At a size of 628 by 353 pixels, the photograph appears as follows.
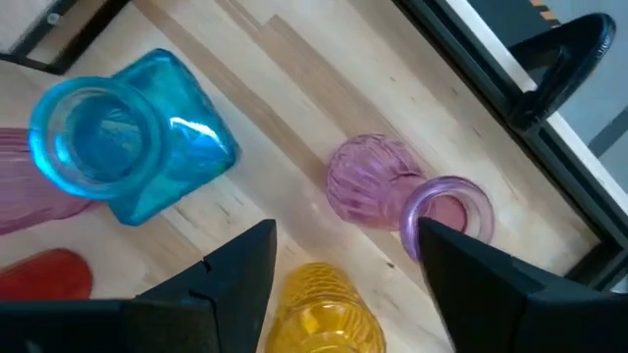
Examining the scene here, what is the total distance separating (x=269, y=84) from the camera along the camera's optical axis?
241mm

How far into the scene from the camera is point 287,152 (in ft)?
0.813

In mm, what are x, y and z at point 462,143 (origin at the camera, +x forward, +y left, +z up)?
(258, -115, 26)

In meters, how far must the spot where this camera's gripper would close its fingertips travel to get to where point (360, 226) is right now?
0.153

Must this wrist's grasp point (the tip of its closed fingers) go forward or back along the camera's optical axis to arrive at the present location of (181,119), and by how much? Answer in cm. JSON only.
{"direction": "forward", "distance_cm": 4.0}

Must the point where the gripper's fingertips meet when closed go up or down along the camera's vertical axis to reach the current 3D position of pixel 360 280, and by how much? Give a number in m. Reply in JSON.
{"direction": "down", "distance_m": 0.068}

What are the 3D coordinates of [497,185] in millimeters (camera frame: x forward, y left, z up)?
(264, -147, -8)

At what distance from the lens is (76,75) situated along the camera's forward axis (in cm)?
22.9

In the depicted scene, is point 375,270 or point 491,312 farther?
point 375,270

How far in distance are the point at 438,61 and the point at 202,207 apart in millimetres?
217

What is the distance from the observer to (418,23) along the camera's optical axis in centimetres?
24.2

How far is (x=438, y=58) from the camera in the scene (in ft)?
0.818

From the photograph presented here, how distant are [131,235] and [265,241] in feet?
0.682

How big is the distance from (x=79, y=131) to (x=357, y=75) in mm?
185

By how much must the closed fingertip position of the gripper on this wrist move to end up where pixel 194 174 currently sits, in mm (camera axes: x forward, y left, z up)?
(46, 72, 19)

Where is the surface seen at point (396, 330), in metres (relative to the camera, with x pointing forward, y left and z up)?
(0.271, -0.065, -0.132)

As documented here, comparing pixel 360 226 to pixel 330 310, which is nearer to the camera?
pixel 330 310

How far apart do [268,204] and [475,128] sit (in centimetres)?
17.7

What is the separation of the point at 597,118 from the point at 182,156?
4.865 feet

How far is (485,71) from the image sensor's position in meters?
0.240

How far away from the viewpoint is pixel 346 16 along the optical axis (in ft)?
0.787

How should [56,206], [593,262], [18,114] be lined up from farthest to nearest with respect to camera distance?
[593,262], [18,114], [56,206]

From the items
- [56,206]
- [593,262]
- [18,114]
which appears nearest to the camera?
[56,206]

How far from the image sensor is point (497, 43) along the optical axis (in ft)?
0.782

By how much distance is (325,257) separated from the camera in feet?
0.850

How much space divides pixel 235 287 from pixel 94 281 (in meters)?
0.248

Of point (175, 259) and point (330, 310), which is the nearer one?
point (330, 310)
